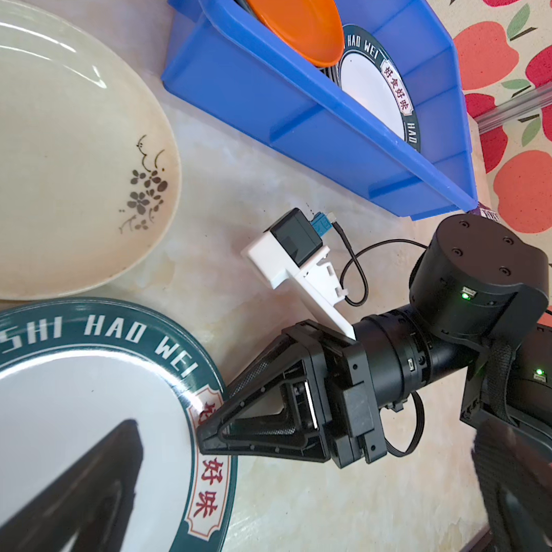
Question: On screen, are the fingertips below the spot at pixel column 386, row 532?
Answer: no

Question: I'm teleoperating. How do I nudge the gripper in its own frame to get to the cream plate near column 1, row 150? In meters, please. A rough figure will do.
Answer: left 0.16, then up 0.05, then forward 0.12

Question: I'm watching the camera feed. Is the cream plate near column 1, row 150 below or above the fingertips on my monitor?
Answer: above

